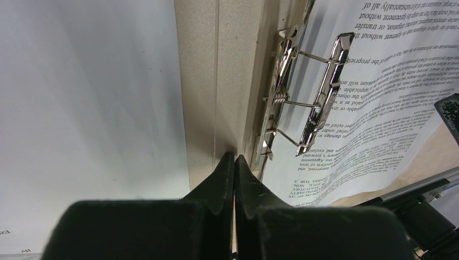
How far laterally do the gripper fingers have to travel to be aligned with the sheet at (400, 71), in centimeters?

12 centimetres right

Is the gripper going to be short of the sheet at (400, 71) even after moving 4 centimetres in the direction it points? True or false?

true

